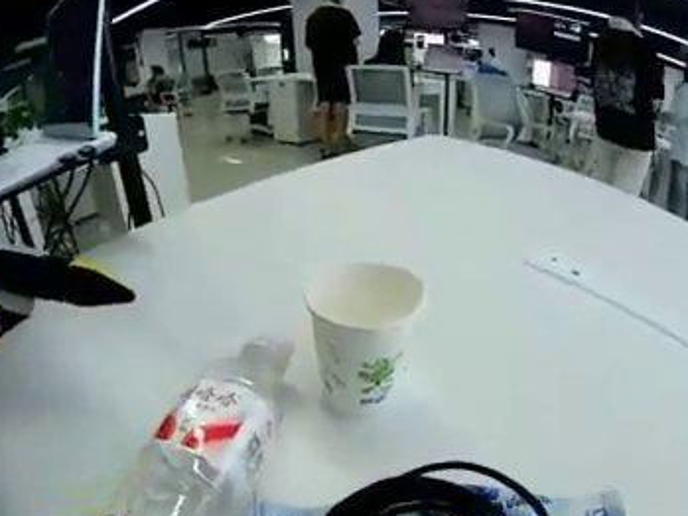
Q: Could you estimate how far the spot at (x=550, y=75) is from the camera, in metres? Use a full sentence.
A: From the viewpoint of this photo, the spot at (x=550, y=75) is 2.75 m away.
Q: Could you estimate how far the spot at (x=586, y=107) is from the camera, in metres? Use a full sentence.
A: From the viewpoint of this photo, the spot at (x=586, y=107) is 2.74 m away.
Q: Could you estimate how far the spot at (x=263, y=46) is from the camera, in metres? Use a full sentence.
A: From the viewpoint of this photo, the spot at (x=263, y=46) is 4.97 m away.
